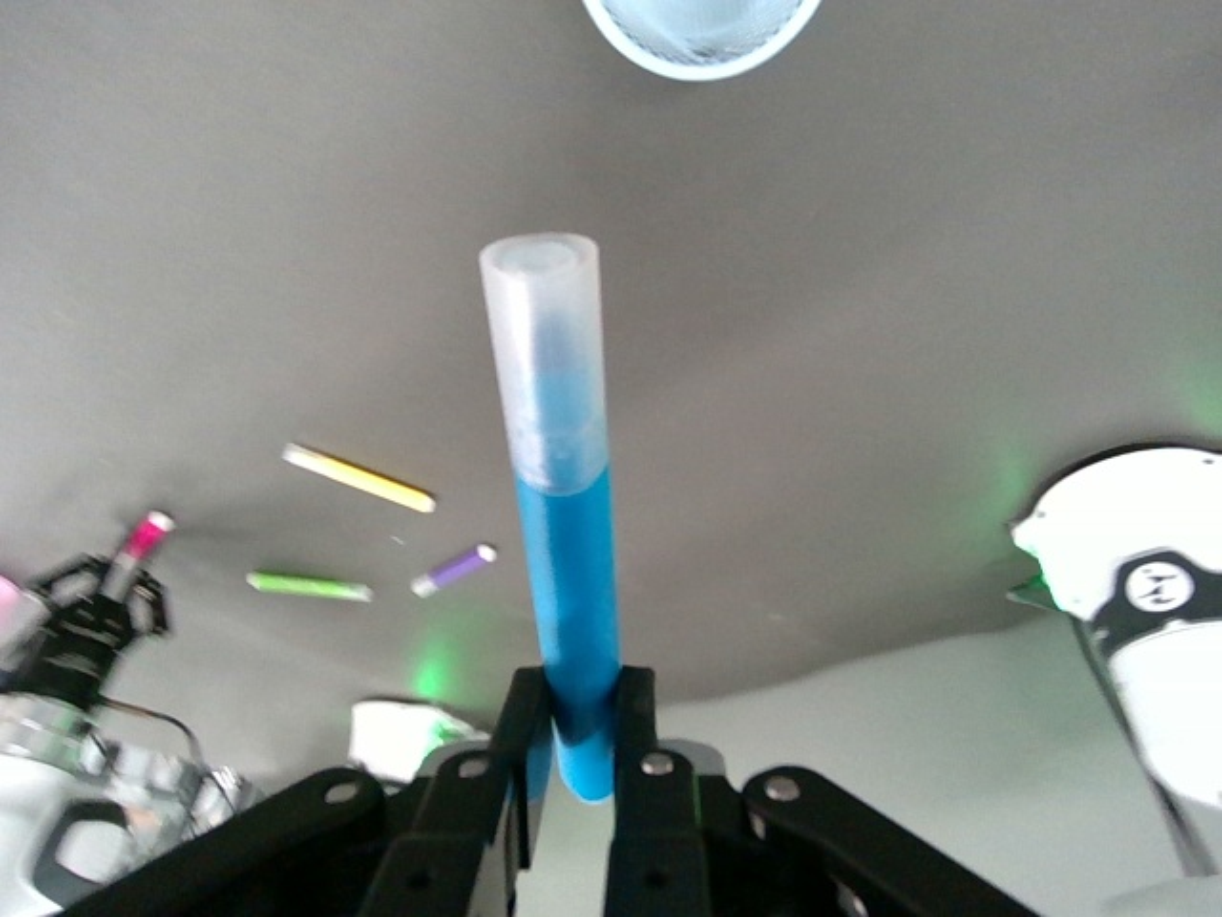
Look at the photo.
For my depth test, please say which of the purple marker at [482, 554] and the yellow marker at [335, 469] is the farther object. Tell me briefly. Looks like the purple marker.
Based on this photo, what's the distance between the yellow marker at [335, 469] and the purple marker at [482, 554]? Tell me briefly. They're about 18.0 cm apart.
